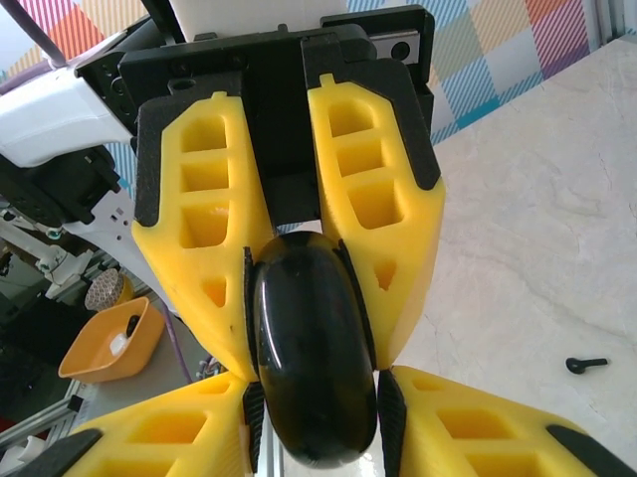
Q1. Which is nearer to us in this shot, the surface at (52, 238) or the surface at (568, 411)?
a) the surface at (52, 238)
b) the surface at (568, 411)
A1. b

Q2. camera to the surface at (77, 315) distance pls
a) 499.4 cm
b) 284.7 cm
A2. b

Q3. How far is the surface at (345, 97) from where the picture was taken?
a) 14.1 cm
b) 9.4 cm
A3. b

Q4. depth check: the surface at (576, 309) vs the surface at (147, 81), which is farther
a) the surface at (147, 81)
b) the surface at (576, 309)
A4. b

Q5. Calculate the distance from the surface at (623, 305) to the surface at (77, 315).
a) 230.8 cm
b) 323.9 cm
c) 454.7 cm
d) 638.3 cm
A5. b

Q6. Estimate the camera's range to the surface at (623, 305).
a) 26.7 cm
b) 38.2 cm
A6. b

